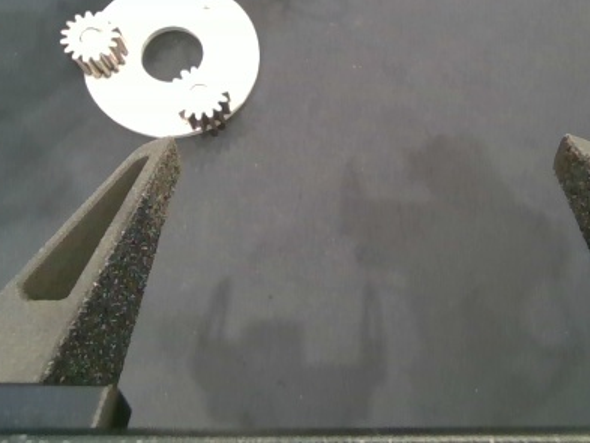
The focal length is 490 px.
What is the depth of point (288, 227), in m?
0.366
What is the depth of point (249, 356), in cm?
34.0
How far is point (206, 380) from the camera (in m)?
0.334
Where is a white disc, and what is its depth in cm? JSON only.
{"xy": [173, 5], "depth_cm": 39.8}
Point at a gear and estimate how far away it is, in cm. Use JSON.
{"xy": [93, 42], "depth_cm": 36.9}
